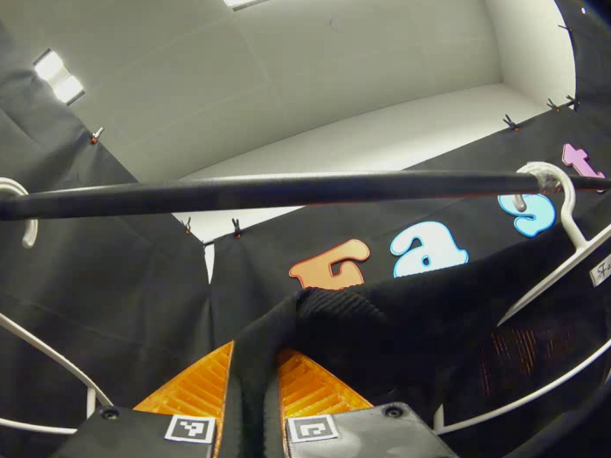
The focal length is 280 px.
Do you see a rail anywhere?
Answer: yep
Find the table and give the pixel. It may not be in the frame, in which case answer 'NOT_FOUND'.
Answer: NOT_FOUND
